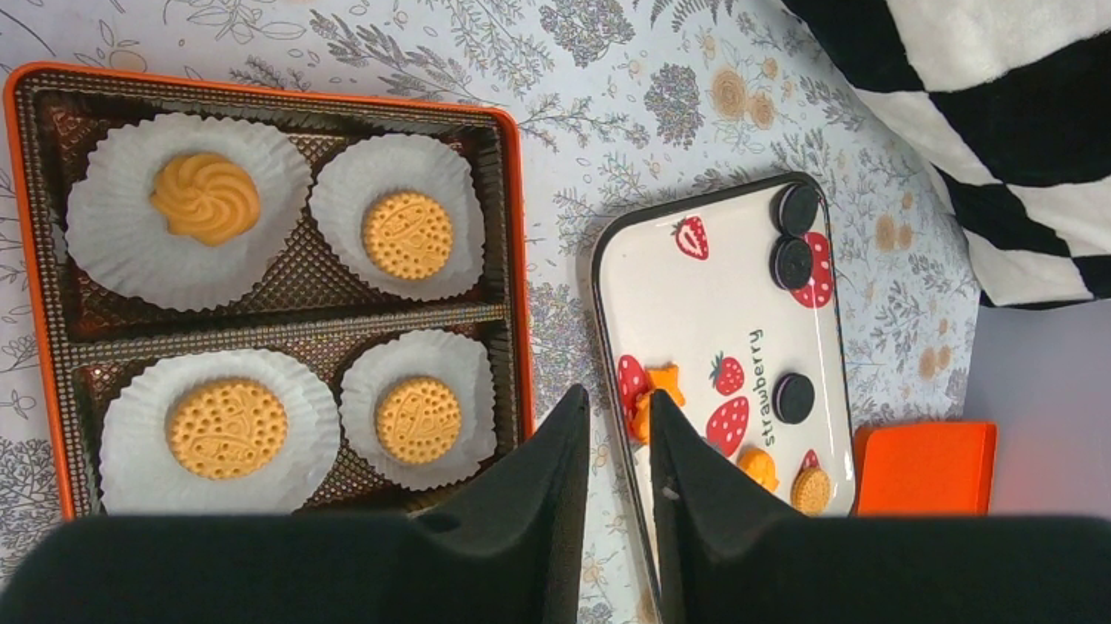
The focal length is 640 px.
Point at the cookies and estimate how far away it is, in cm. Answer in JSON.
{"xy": [409, 235], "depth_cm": 34.3}
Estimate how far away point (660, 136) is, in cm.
47.1
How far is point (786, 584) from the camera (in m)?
0.034
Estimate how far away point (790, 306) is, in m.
0.574
